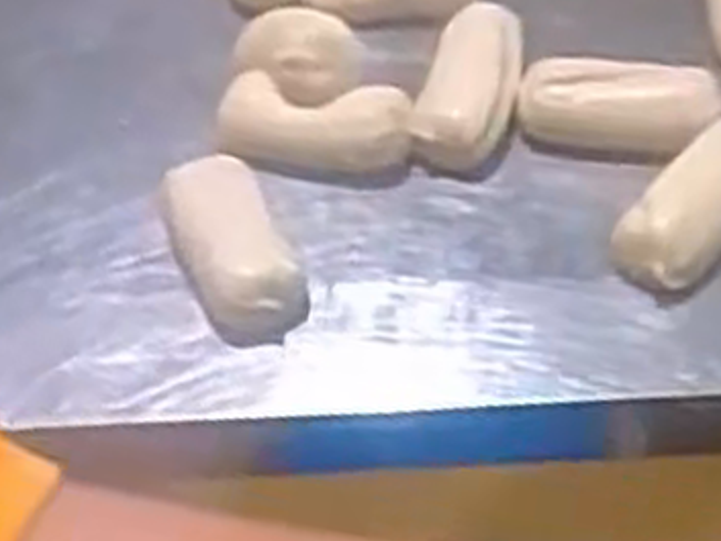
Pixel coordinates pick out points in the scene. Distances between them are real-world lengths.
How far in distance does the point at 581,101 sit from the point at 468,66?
6.1 centimetres

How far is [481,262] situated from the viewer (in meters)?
0.722

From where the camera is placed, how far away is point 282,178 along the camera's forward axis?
0.759 meters

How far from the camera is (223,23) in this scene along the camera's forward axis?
34.57 inches

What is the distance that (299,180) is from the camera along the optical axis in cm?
75.7

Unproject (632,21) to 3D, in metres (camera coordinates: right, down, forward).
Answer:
(0.142, -0.130, 0.838)

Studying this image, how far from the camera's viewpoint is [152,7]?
35.49 inches

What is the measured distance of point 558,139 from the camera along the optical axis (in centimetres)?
75.4

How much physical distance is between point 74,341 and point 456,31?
0.804 ft

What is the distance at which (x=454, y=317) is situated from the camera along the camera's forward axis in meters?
0.705

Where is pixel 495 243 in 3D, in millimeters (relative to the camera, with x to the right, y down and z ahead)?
(61, -12, 728)

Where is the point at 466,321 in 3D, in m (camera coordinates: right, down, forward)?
(0.047, 0.023, 0.703)

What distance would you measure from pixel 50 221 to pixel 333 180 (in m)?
0.156

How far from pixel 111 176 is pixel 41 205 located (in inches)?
1.51

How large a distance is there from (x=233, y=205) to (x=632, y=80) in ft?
0.637

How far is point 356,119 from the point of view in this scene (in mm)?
754

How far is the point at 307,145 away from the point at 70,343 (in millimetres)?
147

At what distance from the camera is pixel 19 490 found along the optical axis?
40.8 centimetres
